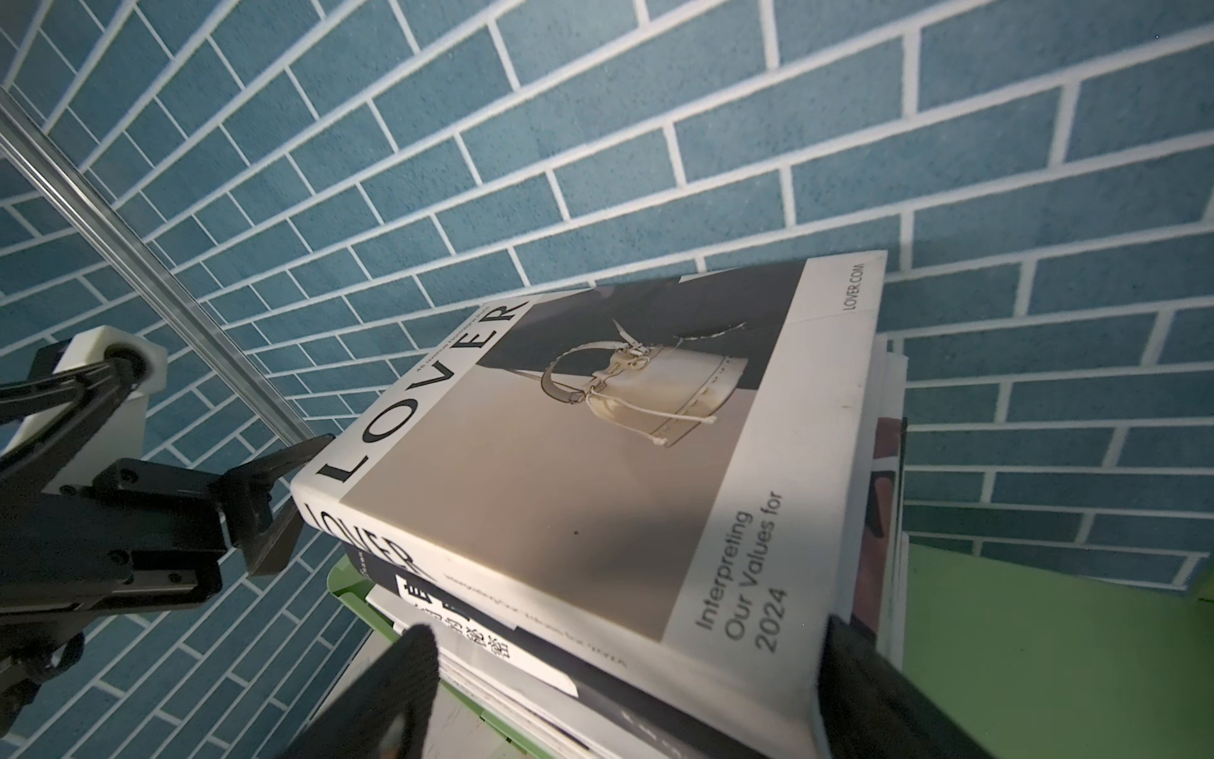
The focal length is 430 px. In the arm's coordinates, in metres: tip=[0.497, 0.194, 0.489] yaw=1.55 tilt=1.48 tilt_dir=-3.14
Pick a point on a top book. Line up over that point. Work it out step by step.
Top book: pixel (604, 465)
Spot straight below the gripper: (635, 685)
Offset right in the picture ≈ -0.008 m
Offset up in the picture ≈ 0.074 m
Picture right, in the arm's axes = (cos(yaw), sin(yaw)) = (cos(1.55), sin(1.55)) = (0.021, 1.000)
Picture up, in the arm's axes = (-sin(yaw), cos(yaw)) = (-1.000, 0.021)
Move = offset right × picture right + offset up × picture up = -0.008 × (0.021, 1.000) + 0.074 × (-1.000, 0.021) = (-0.074, -0.006) m
Target = tip + move = (0.497, 0.194) + (-0.074, -0.006) = (0.423, 0.188) m
Length of the move = √((-0.074)² + (-0.006)²) = 0.074 m
Lined up before the move (within 0.02 m)? 0.074 ≥ 0.02, so no
